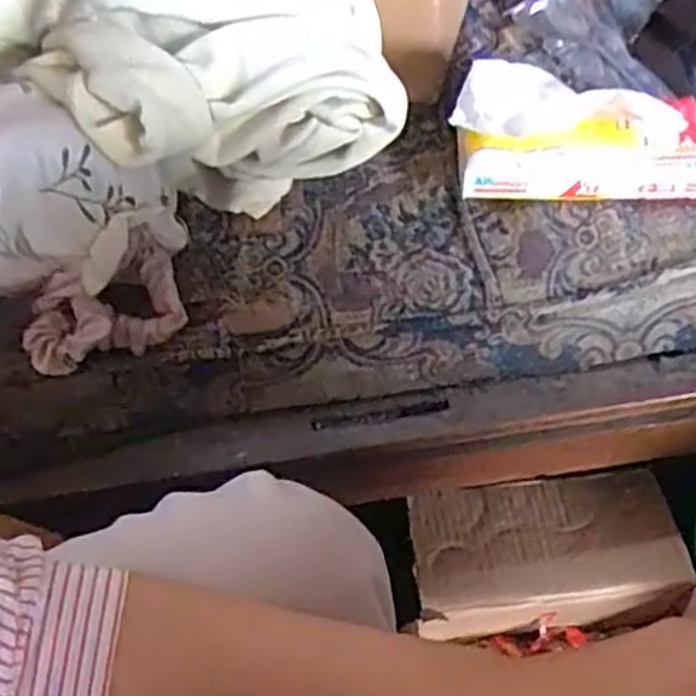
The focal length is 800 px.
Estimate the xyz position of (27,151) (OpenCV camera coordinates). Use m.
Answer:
(-0.191, -0.116, 0.497)

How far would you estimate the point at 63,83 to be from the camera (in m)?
0.529

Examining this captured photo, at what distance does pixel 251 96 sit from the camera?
1.726 ft

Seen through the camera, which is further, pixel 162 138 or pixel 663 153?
pixel 663 153

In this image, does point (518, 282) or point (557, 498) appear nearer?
point (518, 282)

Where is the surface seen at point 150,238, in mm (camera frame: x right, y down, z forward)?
(-127, -69, 528)

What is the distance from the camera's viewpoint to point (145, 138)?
49.8cm

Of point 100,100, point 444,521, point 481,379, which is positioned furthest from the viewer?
point 444,521

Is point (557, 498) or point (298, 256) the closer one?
point (298, 256)

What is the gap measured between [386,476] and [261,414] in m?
0.102

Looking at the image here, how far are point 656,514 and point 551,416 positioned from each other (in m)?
0.210

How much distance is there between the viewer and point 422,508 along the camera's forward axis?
2.310 feet

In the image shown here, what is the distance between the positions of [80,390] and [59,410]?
0.069 feet

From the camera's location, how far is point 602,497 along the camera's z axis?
27.92 inches

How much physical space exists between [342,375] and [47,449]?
209 mm

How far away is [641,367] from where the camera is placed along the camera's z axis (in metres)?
0.570

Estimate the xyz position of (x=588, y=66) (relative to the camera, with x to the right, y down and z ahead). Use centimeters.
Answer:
(20.4, -23.6, 68.8)

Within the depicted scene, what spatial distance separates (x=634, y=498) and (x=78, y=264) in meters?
0.504

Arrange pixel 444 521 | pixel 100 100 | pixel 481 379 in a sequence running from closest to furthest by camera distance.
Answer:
pixel 100 100, pixel 481 379, pixel 444 521

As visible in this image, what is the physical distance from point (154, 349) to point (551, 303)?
0.270 m

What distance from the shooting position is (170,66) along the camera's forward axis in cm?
52.7

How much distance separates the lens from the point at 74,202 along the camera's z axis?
19.57 inches

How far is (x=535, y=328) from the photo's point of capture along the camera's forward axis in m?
0.552
